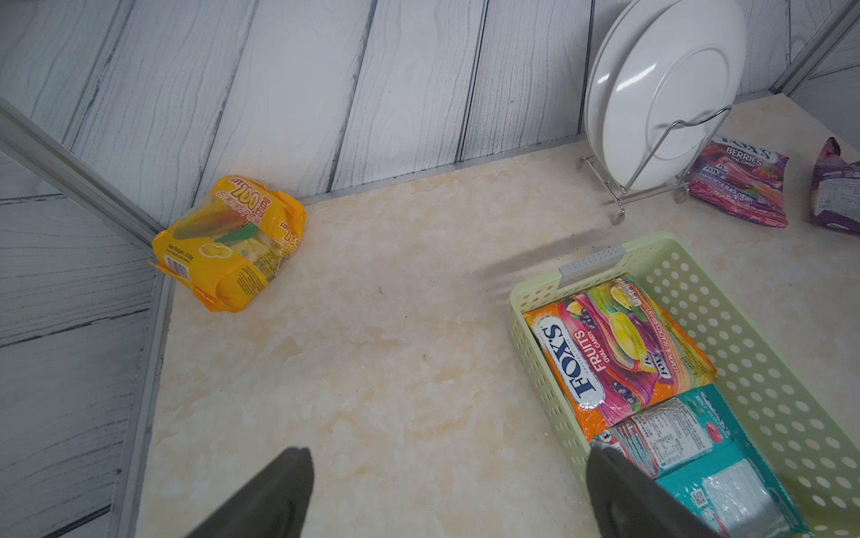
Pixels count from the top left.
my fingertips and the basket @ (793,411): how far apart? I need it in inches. 14.1
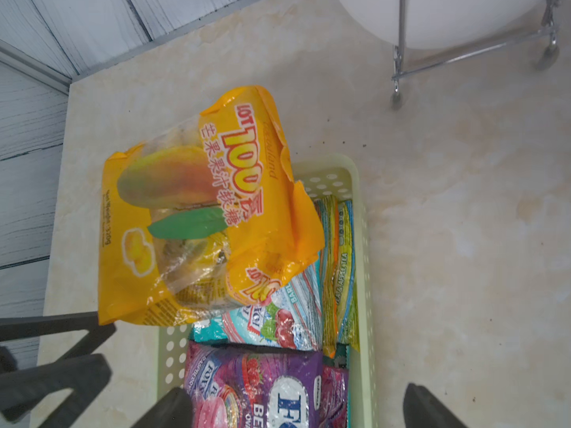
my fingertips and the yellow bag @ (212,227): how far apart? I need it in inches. 4.1
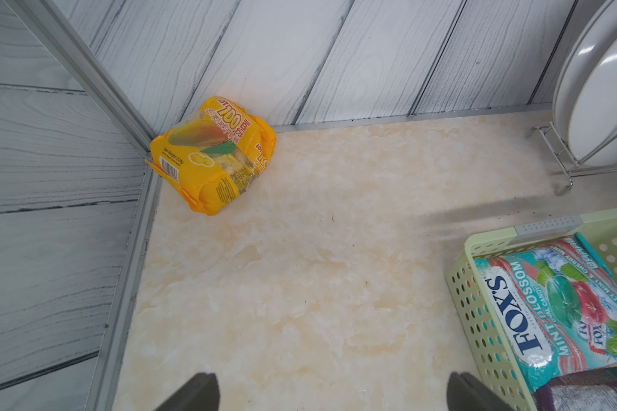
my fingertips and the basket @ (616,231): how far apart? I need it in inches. 16.4
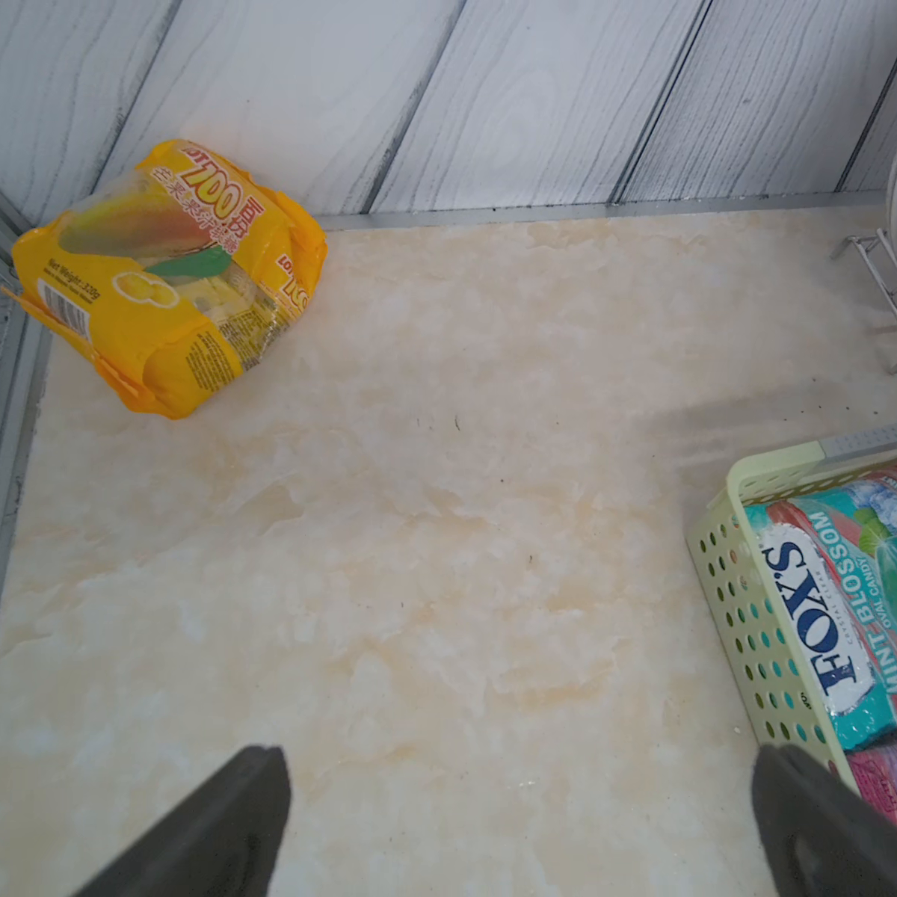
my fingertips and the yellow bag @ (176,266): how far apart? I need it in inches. 14.4
